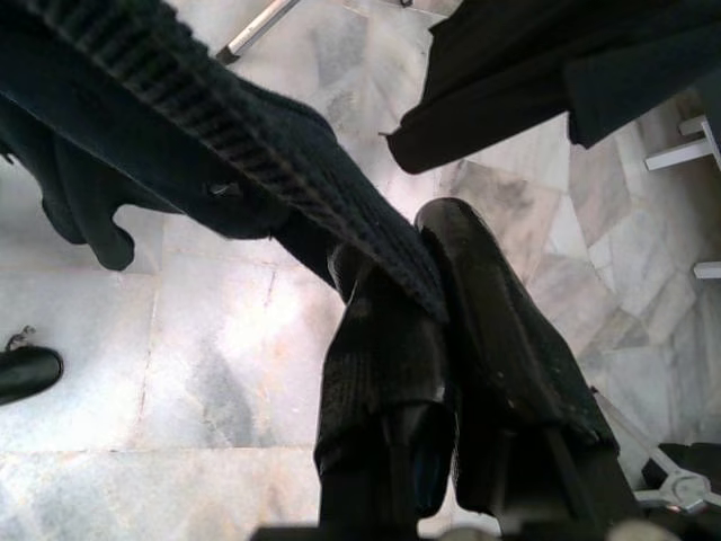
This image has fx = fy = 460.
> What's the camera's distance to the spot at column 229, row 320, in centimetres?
Roughly 75.3 cm
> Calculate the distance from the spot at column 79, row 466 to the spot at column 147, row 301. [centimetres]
Roughly 24.9 cm
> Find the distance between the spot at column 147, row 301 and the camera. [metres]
Roughly 0.697 m
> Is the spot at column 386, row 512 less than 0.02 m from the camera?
No
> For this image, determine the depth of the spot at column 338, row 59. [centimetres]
Roughly 89.6 cm
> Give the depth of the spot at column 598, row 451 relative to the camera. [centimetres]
Roughly 6.6 cm
